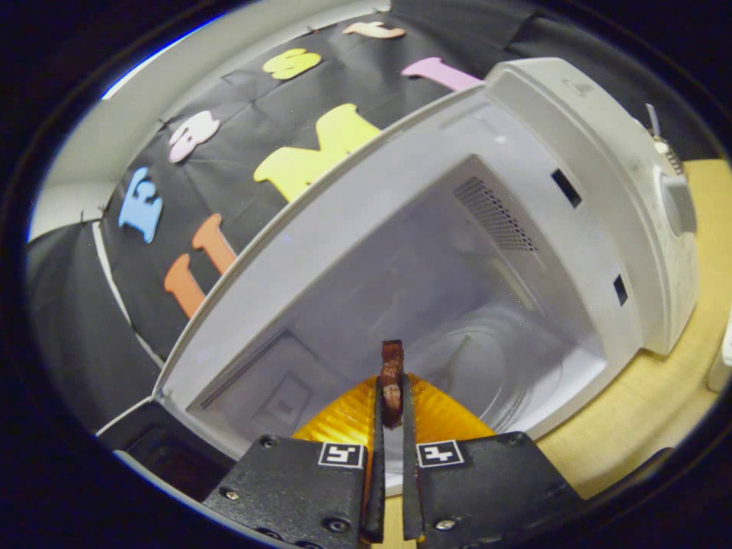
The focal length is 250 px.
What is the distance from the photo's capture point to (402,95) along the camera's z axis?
0.530 m

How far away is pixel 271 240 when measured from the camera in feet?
0.319

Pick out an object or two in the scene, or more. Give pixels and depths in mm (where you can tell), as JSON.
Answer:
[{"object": "food", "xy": [392, 374], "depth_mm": 128}, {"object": "glass turntable", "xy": [494, 366]}]

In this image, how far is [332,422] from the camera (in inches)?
3.35

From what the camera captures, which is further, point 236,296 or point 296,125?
point 296,125

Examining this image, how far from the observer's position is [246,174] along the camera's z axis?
22.46 inches

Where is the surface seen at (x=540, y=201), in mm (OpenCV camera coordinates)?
(81, -40, 89)

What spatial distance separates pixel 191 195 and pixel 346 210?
2.497 ft

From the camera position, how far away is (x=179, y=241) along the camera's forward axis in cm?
58.4

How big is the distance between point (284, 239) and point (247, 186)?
610 mm

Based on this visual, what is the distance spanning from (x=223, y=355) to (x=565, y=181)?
203 mm

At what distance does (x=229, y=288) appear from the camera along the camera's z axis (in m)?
0.101

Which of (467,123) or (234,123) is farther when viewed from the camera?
(234,123)

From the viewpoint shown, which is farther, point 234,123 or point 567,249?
point 234,123

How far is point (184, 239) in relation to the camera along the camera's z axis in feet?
1.914

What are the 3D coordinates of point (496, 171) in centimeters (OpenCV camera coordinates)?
(5.7, -5.3, 8.8)

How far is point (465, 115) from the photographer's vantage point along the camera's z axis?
3.24 inches
